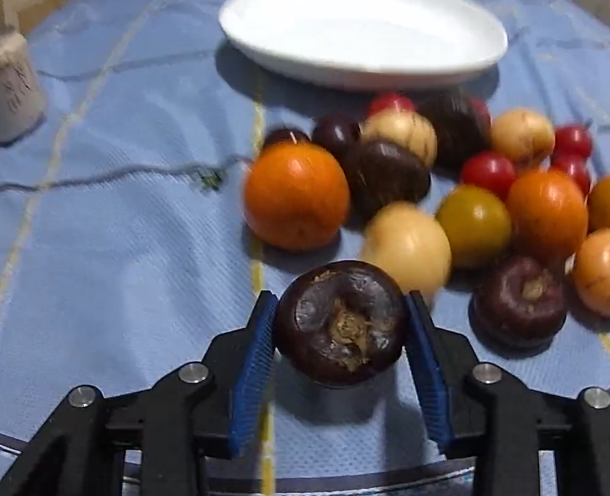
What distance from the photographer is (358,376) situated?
10.1 cm

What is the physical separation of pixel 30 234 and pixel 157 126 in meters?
0.115

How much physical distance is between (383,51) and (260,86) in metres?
0.111

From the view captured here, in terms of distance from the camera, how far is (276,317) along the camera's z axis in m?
0.112

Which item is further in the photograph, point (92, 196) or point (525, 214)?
point (92, 196)

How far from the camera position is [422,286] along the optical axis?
13.5cm

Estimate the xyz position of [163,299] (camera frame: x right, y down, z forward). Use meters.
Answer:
(-0.064, 0.024, 0.162)

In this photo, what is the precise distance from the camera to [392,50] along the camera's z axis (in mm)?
287

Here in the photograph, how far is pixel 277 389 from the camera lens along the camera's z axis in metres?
0.136

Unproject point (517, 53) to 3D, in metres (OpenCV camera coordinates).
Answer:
(0.212, -0.192, 0.300)

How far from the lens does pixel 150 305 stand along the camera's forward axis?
0.527 ft

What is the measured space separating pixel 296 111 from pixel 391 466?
0.707 ft

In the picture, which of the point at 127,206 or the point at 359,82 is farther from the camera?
the point at 359,82

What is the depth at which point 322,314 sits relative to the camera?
0.354 ft

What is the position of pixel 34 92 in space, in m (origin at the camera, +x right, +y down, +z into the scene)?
(-0.238, -0.124, 0.246)

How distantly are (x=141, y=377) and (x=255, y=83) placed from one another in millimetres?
222

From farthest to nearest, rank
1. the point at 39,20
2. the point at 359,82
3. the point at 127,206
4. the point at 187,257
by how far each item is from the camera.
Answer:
the point at 39,20, the point at 359,82, the point at 127,206, the point at 187,257

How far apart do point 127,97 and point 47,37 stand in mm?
293

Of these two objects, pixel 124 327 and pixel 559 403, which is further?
pixel 124 327

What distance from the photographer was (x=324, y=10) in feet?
1.126

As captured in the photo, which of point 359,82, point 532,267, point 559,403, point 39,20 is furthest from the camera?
point 39,20

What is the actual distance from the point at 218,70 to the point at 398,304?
262 mm

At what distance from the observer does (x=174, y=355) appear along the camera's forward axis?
14.5 centimetres
